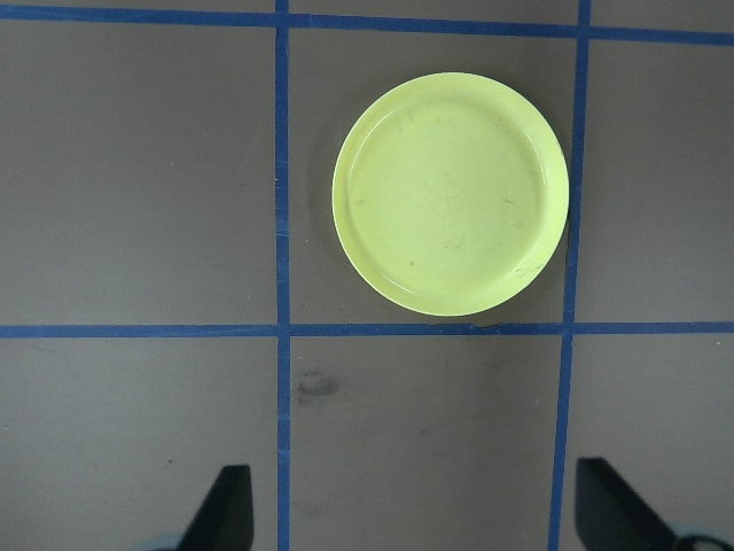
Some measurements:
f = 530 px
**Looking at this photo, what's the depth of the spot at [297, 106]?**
0.411 metres

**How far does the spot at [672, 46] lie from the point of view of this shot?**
0.429 metres

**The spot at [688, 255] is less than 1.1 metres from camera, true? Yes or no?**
Yes

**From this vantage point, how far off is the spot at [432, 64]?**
0.415 metres

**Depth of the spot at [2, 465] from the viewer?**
0.428 metres

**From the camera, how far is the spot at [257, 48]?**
0.403 metres

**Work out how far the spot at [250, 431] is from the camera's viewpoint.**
0.441 metres

